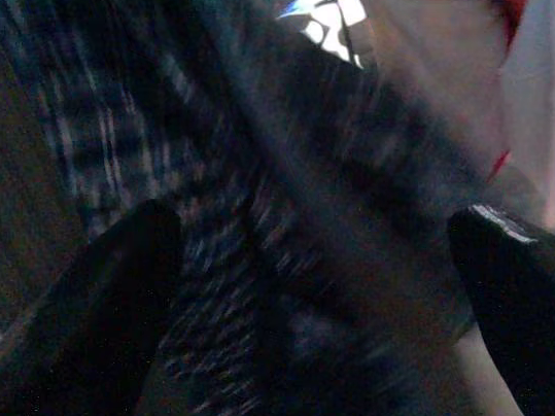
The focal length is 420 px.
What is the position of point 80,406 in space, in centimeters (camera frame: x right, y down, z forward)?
(-2.8, 2.8, 6.1)

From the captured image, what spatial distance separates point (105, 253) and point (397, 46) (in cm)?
53.9

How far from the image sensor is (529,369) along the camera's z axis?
0.072 m

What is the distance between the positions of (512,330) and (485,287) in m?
0.011

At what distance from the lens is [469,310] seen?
95 millimetres

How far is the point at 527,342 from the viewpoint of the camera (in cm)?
7.2

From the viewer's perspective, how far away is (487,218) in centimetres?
8.0

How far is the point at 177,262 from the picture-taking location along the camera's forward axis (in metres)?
0.100

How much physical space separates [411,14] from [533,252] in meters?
0.532

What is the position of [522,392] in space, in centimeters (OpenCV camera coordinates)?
(4.3, 3.2, 7.3)

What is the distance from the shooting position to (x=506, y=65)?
547 millimetres

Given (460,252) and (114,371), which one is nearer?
(114,371)

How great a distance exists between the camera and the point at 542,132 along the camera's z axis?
54.1 centimetres

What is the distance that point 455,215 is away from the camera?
92mm

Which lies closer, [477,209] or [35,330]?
[35,330]

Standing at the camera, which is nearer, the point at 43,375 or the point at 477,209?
the point at 43,375

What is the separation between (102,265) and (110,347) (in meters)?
0.013

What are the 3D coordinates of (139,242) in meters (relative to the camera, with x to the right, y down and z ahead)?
(-0.026, 0.007, 0.080)

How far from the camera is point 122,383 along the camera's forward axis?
7.0 cm

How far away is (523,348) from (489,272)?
0.051 feet
